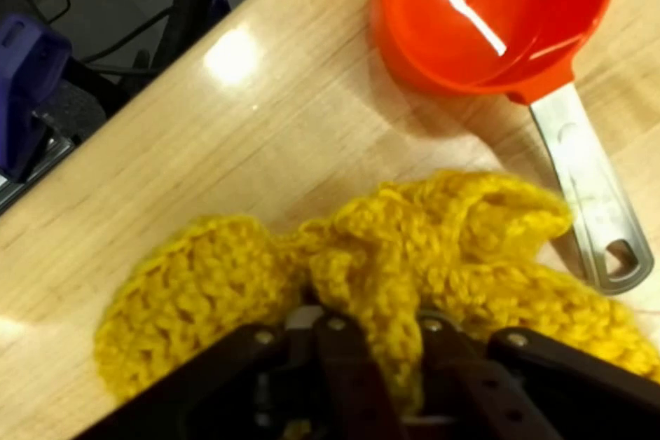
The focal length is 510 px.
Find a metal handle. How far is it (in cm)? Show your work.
Position in the image: (587, 167)
Endpoints: (559, 88), (627, 291)
Size in pixels = √((627 - 559)² + (291 - 88)²) = 214 px
True size ≈ 6.9 cm
Depth = focal length × true size / size in pixels = 510 × 6.9 / 214 = 16.4 cm
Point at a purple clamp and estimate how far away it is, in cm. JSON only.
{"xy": [15, 90], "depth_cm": 24.0}
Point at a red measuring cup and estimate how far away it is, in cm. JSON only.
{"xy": [474, 56], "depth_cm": 17.3}
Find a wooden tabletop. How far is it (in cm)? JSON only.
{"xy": [47, 293], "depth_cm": 21.0}
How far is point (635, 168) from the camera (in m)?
0.168
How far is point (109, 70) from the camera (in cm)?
31.6
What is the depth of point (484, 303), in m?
0.148
